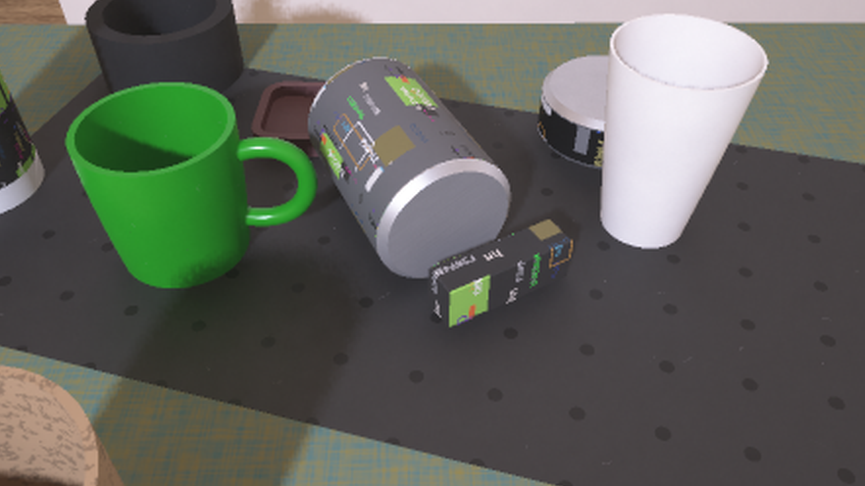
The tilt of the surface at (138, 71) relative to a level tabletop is 90 deg.
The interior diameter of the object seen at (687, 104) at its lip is 69 mm.
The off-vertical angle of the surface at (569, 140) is 0 deg.
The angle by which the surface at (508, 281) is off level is 89 deg.
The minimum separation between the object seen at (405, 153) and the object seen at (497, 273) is 8 mm.
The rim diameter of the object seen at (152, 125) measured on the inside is 71 mm.
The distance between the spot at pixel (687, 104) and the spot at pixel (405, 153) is 130 mm.
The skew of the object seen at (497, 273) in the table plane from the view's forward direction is 59 deg.
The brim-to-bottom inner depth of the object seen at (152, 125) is 74 mm.
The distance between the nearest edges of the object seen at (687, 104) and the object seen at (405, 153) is 56 mm.
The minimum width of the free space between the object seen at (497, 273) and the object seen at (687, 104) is 38 mm.
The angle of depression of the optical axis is 44 deg.
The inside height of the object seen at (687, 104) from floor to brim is 105 mm.
